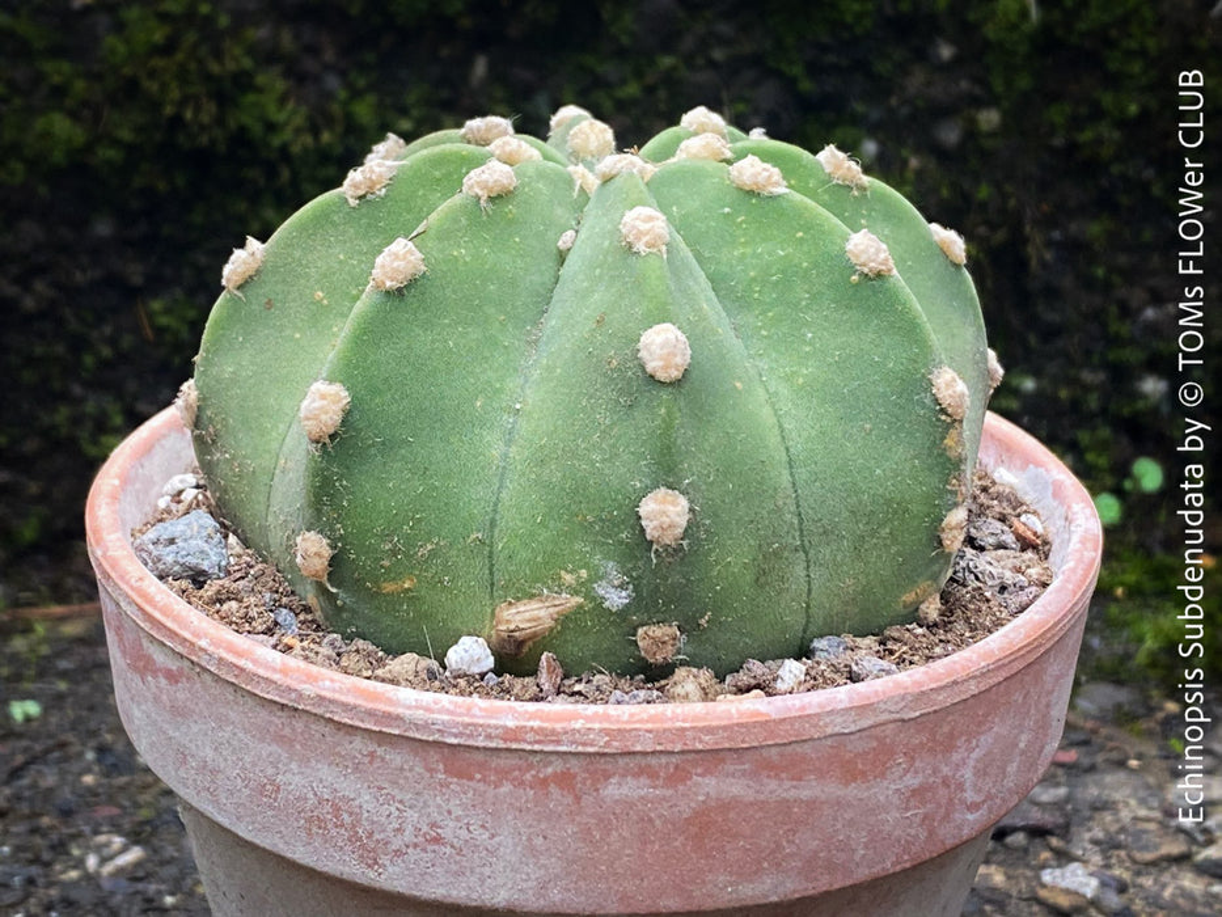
In camera coordinates, the small pebble at (185, 548) has a depth of 0.23 metres.
The span of the green globular cactus at (600, 394) along its longest direction is 0.08 metres.
The green globular cactus at (600, 394) is at a depth of 0.21 metres.
Going by longest dimension, the larger of the pot rim at (604, 722) and the small pebble at (185, 548) is the pot rim.
